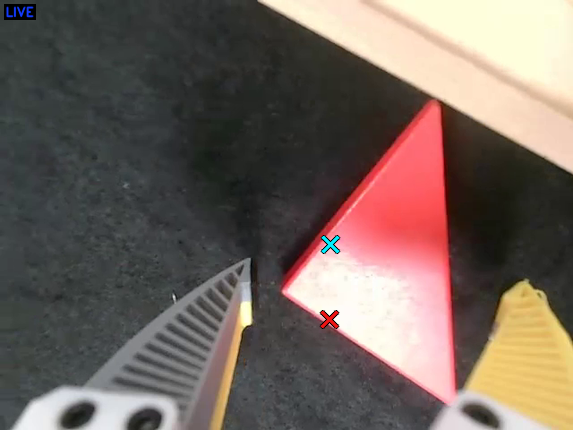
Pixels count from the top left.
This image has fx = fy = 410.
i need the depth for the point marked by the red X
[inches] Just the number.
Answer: 5.0
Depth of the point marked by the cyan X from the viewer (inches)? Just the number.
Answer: 4.7
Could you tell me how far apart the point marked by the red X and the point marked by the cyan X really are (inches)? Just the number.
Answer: 1.0
